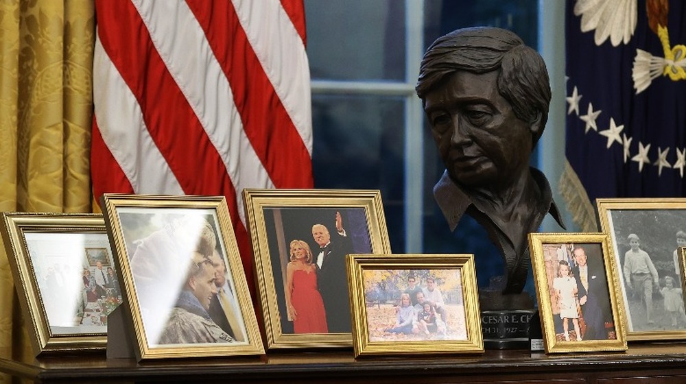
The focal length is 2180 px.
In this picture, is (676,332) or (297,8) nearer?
(676,332)

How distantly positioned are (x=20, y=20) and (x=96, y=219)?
1052 mm

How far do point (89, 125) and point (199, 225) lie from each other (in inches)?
53.5

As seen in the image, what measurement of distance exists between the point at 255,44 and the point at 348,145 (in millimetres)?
720

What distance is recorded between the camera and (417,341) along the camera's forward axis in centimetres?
387

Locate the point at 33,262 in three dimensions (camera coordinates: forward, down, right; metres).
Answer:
(4.06, 0.13, -0.58)

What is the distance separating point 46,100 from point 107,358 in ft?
4.73

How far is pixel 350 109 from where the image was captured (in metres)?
6.25

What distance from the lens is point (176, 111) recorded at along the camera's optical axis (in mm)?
5418

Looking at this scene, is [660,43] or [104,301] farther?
[660,43]

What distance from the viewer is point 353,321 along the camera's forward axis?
3.81m

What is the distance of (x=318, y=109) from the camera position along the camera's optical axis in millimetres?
6215

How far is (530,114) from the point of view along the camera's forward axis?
4.41 meters

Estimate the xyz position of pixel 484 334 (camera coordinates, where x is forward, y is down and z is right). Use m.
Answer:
(4.28, 0.28, 0.28)

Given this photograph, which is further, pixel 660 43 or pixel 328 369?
pixel 660 43

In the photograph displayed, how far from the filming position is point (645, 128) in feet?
20.7

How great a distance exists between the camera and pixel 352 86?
6.22 m

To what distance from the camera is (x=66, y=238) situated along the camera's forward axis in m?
4.16

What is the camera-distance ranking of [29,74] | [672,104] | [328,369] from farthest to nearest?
1. [672,104]
2. [29,74]
3. [328,369]

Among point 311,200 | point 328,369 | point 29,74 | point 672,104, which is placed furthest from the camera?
point 672,104

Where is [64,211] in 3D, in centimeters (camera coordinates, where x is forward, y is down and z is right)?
(511, 5, -65)

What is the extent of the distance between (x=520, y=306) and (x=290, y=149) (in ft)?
4.62

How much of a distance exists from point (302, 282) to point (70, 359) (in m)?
0.50
